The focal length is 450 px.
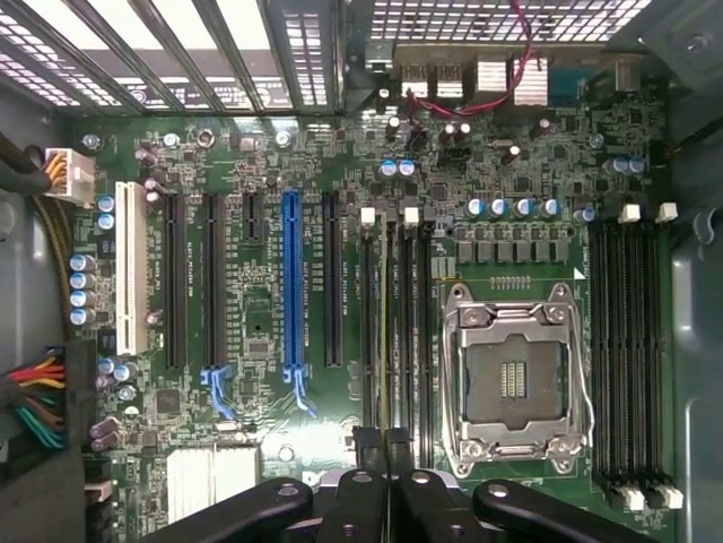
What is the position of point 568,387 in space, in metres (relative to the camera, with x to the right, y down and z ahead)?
(0.111, 0.059, 0.236)

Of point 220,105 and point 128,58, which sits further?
point 220,105

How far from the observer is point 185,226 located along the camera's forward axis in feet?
0.769

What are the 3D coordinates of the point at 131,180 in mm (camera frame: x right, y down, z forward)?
(-121, -51, 234)

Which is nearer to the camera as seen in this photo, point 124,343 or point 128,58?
point 128,58

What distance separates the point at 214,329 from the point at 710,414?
258mm

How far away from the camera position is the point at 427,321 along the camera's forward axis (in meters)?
0.237

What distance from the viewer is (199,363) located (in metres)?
0.234

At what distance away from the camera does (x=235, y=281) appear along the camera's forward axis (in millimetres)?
236

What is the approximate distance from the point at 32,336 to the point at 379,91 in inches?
8.31

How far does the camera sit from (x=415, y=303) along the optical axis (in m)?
0.237

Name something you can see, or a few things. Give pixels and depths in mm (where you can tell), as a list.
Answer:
- ram (384, 328)
- motherboard (261, 341): 236 mm
- processor socket (514, 379): 238 mm

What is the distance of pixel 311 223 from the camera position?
23.7 centimetres

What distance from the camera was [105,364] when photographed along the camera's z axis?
8.85 inches

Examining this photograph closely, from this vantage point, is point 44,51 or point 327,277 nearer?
point 44,51

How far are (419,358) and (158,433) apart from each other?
0.471 feet

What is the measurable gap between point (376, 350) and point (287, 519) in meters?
0.153

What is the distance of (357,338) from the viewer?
0.779 ft
